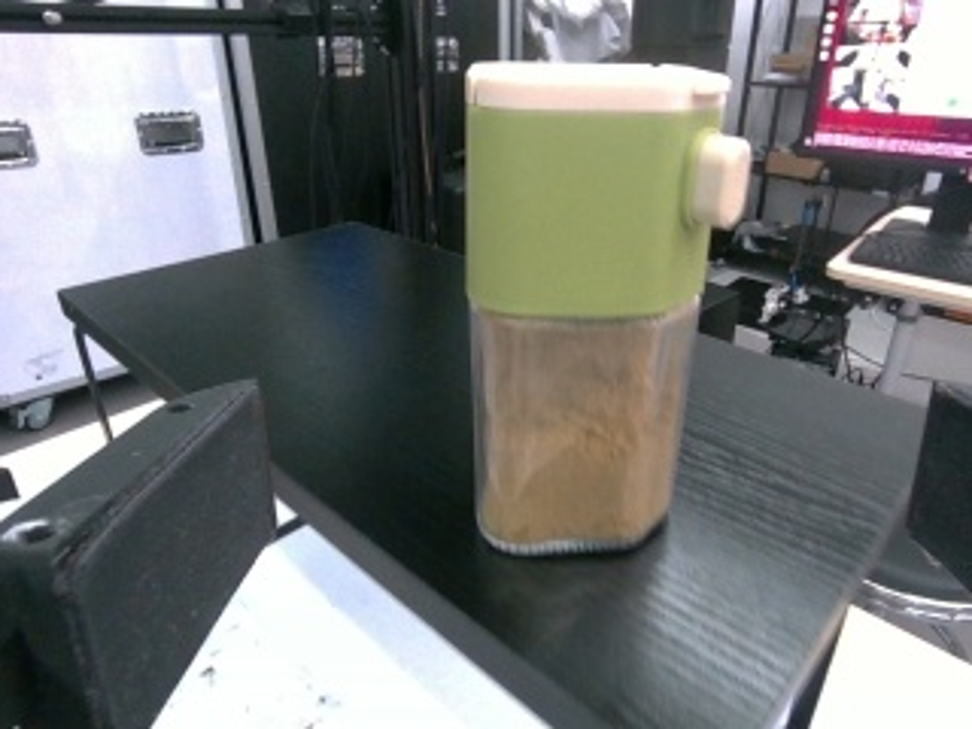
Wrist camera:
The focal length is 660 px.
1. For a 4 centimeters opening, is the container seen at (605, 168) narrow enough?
nope
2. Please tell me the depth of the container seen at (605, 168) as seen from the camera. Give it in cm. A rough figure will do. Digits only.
14
